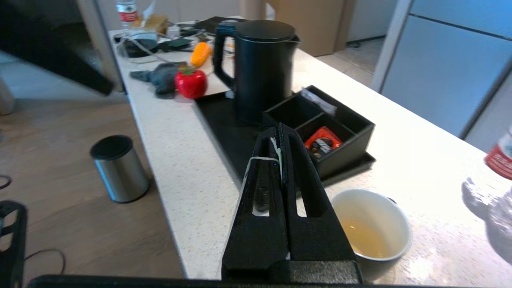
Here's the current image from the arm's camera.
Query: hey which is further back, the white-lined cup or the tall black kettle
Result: tall black kettle
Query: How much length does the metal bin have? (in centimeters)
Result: 39.2
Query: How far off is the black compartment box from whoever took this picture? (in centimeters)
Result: 46.7
